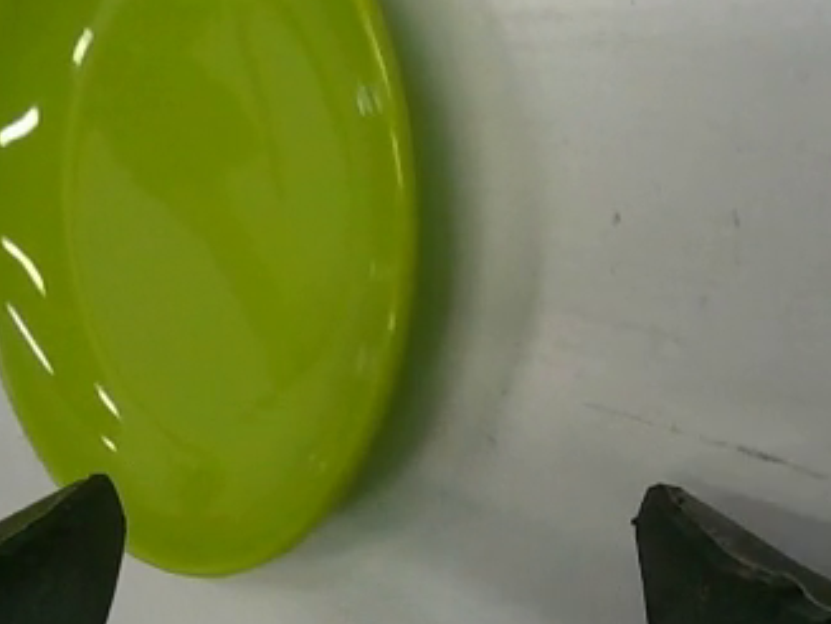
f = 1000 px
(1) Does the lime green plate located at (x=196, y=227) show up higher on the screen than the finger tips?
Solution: Yes.
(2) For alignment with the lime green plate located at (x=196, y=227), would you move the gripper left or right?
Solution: Pretty sure it's left.
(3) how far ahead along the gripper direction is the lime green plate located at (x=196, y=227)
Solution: Roughly 79 mm ahead of the tips.
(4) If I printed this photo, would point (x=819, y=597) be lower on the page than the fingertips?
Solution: Yes.
